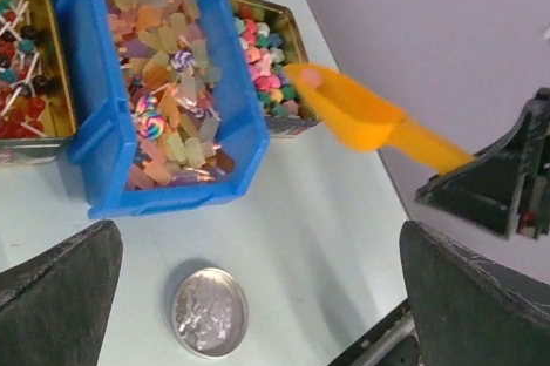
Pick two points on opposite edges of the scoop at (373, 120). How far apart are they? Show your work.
Physical size ≈ 5.0 cm
Edges: (356, 150), (386, 101)
Size in pixels = sqrt((386 - 356)^2 + (150 - 101)^2) = 57 px
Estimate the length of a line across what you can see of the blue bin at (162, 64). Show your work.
Physical size ≈ 16.2 cm
Edges: (69, 73), (242, 57)
Size in pixels = sqrt((242 - 69)^2 + (73 - 57)^2) = 174 px
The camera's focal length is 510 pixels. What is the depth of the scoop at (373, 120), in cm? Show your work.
Depth = focal length * physical size / size in pixels = 510 * 5.0 / 57 = 44.7 cm
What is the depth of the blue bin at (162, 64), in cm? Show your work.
Depth = focal length * physical size / size in pixels = 510 * 16.2 / 174 = 47.5 cm
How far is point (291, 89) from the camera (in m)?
0.680
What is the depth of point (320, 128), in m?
0.728
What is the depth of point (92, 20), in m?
0.410
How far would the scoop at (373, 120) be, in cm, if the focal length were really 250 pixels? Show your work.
Depth = focal length * physical size / size in pixels = 250 * 5.0 / 57 = 21.9 cm
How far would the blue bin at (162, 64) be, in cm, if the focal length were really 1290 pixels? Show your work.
Depth = focal length * physical size / size in pixels = 1290 * 16.2 / 174 = 120.1 cm
